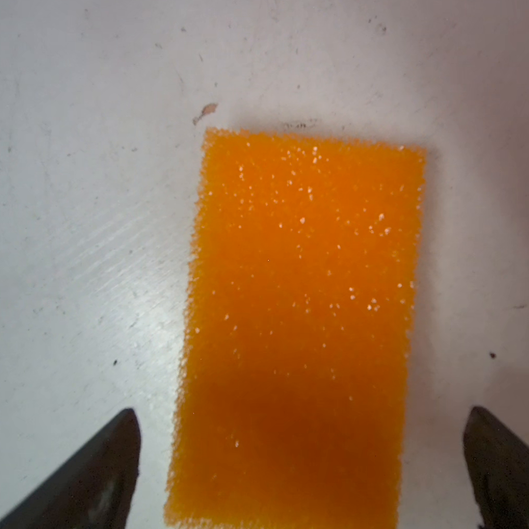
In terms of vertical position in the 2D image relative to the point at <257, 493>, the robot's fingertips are further up.
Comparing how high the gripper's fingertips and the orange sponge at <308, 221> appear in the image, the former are lower.
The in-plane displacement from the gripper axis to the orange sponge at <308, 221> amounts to 2mm to the right and 35mm up.
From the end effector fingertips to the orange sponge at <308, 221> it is 60mm.
